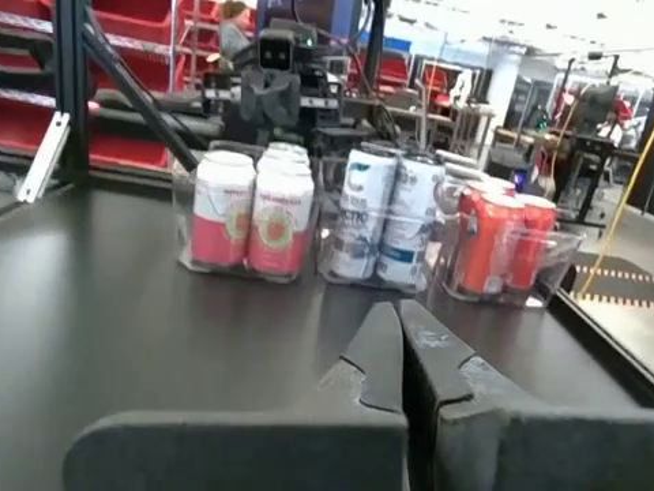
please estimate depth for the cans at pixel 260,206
50.1 cm

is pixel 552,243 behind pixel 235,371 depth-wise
Yes

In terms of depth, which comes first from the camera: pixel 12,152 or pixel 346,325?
Pixel 346,325

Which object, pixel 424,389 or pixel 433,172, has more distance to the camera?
Pixel 433,172

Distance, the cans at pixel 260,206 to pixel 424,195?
18.7 cm

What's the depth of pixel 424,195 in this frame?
50.5 cm

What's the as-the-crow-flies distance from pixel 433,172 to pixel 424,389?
45.0 cm

